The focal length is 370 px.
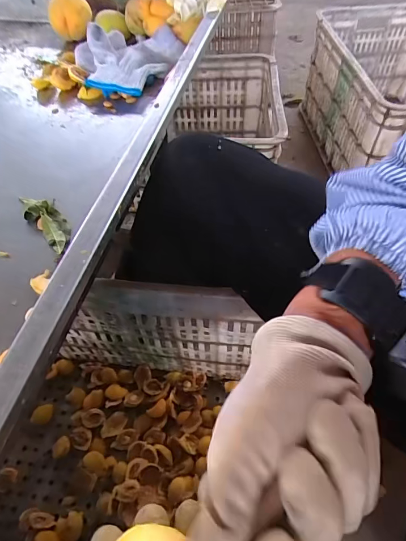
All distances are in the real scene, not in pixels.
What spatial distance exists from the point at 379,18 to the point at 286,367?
4.316ft

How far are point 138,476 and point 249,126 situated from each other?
927 mm

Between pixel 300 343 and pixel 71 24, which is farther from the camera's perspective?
pixel 71 24

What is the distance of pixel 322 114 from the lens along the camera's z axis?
1.12 meters

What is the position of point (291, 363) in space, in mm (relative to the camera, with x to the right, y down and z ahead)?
(48, 50, 196)

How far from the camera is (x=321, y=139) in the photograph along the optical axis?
112.7cm

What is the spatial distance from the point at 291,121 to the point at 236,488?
132.7 cm

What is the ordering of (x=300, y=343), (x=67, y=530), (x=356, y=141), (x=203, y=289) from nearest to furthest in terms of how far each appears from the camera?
(x=300, y=343) → (x=203, y=289) → (x=67, y=530) → (x=356, y=141)

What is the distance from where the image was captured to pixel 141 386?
666 mm

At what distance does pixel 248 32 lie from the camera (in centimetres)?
123.6

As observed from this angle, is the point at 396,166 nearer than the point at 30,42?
Yes

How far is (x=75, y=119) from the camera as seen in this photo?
48.9cm

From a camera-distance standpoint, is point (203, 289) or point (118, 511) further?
point (118, 511)

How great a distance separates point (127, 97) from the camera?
1.684ft

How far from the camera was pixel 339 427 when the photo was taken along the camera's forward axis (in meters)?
0.18

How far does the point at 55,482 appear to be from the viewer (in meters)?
0.58

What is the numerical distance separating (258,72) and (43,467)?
38.73 inches

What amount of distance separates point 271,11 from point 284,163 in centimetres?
50.3

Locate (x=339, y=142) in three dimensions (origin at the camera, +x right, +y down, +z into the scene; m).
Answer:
(0.369, -0.346, 0.990)

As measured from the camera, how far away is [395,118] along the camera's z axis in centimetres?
75.1

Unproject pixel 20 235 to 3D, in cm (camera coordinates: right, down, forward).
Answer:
(-18.2, -3.5, 36.5)

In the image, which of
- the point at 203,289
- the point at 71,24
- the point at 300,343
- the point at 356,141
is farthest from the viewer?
the point at 356,141

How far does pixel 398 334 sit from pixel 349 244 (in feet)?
0.22
